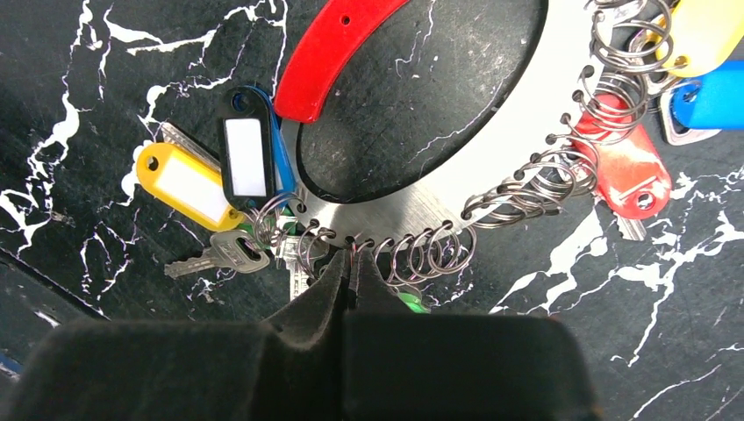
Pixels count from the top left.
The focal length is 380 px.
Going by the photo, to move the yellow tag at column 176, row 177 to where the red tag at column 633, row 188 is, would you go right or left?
right
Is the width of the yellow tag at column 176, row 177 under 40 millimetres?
yes
